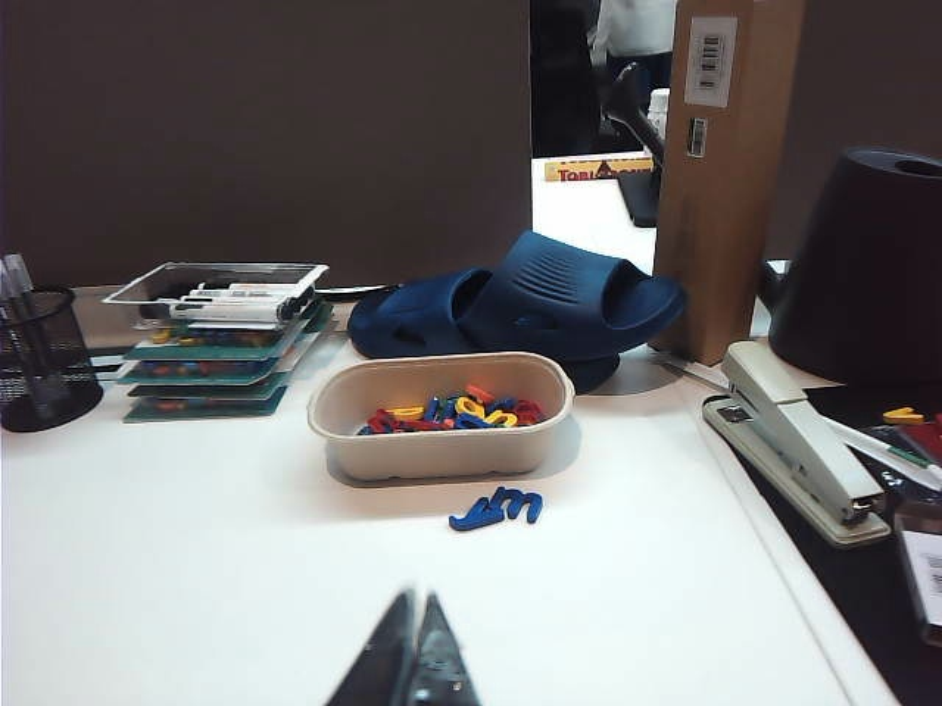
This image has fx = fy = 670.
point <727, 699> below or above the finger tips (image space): Below.
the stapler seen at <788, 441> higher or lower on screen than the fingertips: Higher.
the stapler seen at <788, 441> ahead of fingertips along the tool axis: 284 mm.
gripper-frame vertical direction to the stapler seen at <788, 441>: Down.
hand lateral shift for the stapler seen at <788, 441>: 204 mm right.
